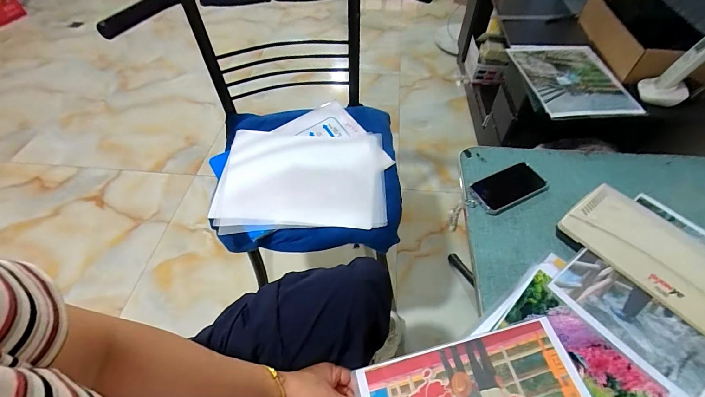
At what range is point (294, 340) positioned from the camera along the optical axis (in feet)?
1.38

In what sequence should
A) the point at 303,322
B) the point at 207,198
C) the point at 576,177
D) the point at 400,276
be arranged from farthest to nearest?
the point at 207,198 > the point at 400,276 > the point at 576,177 > the point at 303,322

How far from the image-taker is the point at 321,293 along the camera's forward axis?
45.3 centimetres

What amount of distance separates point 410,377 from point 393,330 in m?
0.41

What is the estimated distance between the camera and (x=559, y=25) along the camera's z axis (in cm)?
101.6

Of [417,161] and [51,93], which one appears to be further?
[51,93]

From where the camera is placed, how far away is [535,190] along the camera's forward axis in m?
0.64

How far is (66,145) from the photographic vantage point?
1.48 m

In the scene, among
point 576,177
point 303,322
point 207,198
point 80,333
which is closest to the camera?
point 80,333

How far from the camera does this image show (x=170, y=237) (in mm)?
1125

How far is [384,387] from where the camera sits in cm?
43.7

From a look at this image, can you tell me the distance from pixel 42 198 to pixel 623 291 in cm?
181.8

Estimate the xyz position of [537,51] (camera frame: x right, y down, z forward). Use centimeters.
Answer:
(49.6, -39.5, 85.5)

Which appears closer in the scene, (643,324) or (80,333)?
(80,333)

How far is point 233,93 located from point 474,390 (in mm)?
728

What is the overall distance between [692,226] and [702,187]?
15.0 cm

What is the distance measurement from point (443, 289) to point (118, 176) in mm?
1336

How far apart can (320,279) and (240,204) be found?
25.4cm

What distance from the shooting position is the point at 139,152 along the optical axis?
142.4cm

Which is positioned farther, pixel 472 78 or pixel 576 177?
pixel 472 78

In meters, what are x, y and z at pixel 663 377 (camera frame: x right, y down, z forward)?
(0.421, 0.242, 0.427)

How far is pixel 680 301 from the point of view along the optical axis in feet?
1.51

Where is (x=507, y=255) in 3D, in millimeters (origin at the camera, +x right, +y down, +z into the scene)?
(274, 100, 560)
